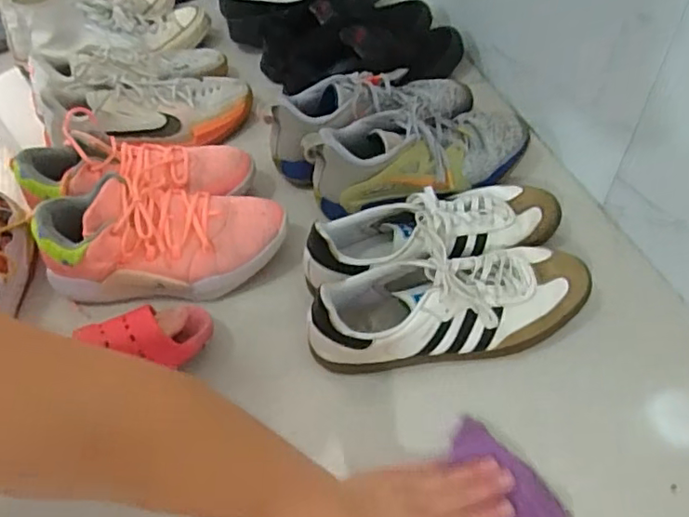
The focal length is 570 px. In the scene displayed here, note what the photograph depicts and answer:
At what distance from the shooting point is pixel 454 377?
0.611 m

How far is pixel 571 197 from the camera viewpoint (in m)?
0.761

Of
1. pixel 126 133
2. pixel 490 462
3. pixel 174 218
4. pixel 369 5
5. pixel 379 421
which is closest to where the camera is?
pixel 490 462

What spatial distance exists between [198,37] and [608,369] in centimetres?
90.9

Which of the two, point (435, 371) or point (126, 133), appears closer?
point (435, 371)

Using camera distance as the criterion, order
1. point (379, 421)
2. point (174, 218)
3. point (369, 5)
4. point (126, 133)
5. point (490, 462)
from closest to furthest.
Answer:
point (490, 462) < point (379, 421) < point (174, 218) < point (126, 133) < point (369, 5)

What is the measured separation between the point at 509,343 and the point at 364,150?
30.2cm

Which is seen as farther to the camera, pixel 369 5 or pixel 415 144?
pixel 369 5

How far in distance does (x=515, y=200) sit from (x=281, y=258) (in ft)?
0.967

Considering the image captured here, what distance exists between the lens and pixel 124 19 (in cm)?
101.0

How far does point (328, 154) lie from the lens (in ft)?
2.244

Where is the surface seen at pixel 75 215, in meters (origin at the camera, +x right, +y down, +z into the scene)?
(-0.315, -0.051, 0.663)

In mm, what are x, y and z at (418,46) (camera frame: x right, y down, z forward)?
(124, -353, 944)

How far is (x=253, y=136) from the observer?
88.3cm

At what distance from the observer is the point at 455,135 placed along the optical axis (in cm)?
73.2

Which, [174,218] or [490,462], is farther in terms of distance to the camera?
[174,218]

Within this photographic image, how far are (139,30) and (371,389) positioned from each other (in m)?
0.816

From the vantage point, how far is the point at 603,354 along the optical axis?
0.598 metres

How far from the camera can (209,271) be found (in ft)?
2.207

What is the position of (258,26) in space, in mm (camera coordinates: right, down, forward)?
(-155, -417, 1019)

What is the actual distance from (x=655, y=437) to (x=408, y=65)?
0.619 m

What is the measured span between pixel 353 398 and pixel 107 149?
0.427m

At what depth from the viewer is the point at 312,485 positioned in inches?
16.06
